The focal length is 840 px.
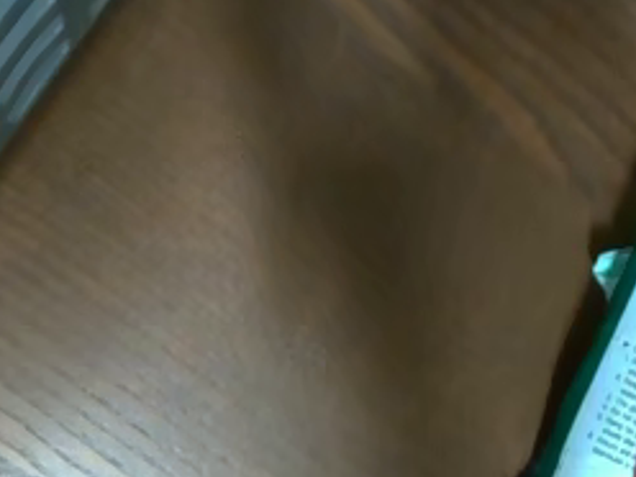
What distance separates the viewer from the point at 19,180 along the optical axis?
0.28m

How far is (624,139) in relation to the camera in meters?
0.30

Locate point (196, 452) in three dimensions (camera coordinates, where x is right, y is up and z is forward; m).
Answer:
(-0.039, -0.070, 0.273)

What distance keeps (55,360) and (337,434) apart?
9.3 centimetres

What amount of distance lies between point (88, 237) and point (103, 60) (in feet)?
0.19

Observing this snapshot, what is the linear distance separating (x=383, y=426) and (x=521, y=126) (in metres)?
0.12

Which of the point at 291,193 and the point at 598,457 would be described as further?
the point at 291,193

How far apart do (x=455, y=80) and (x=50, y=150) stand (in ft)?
0.45

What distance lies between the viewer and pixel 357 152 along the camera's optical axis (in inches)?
11.41

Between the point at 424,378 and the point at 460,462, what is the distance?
0.03 m

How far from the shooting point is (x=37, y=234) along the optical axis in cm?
27.6

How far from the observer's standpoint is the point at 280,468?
0.28m

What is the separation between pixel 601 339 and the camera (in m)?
0.26

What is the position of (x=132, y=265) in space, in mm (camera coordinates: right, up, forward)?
(-59, -9, 278)

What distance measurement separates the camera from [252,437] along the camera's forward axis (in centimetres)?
27.6

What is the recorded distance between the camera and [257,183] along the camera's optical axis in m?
0.28

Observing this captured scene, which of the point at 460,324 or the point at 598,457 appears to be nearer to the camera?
the point at 598,457

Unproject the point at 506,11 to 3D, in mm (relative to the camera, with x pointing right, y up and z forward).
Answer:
(69, 82, 301)

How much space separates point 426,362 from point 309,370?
0.04m

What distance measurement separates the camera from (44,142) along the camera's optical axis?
279 millimetres
